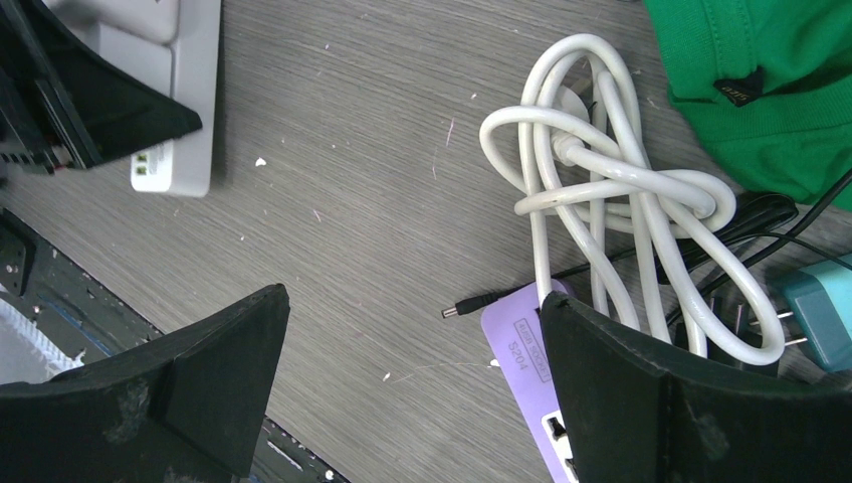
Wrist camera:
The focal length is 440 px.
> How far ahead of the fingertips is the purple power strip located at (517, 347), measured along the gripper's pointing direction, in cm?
2.2
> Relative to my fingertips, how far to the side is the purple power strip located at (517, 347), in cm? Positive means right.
+5.3
